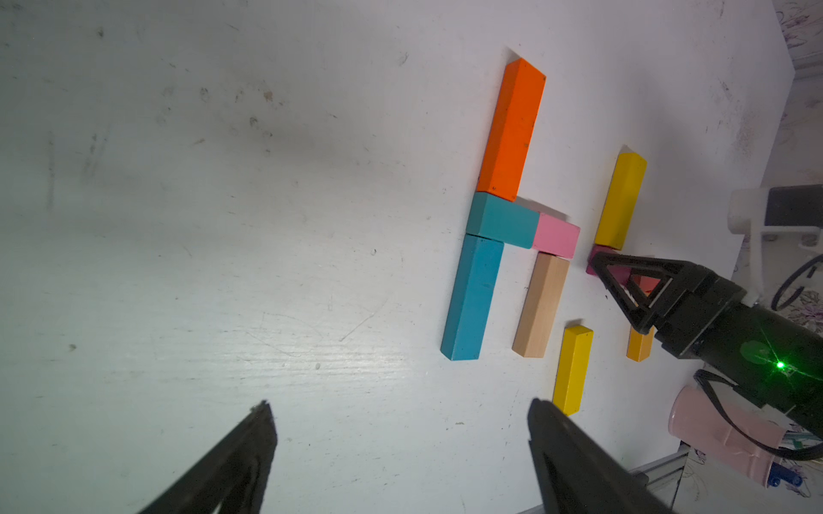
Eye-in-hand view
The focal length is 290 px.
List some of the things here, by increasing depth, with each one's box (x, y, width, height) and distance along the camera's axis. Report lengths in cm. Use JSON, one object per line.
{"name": "orange wooden block", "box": [477, 58, 69, 143], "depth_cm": 20.4}
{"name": "blue wooden block", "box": [466, 191, 73, 58], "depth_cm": 21.0}
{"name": "blue wooden block", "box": [441, 234, 63, 126], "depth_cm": 21.4}
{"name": "pink wooden block", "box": [532, 213, 48, 46], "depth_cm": 24.8}
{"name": "beige wooden block", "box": [512, 252, 58, 106], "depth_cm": 25.7}
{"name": "yellow wooden block", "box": [595, 153, 52, 97], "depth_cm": 29.4}
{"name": "yellow wooden block", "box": [553, 326, 41, 89], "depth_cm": 30.1}

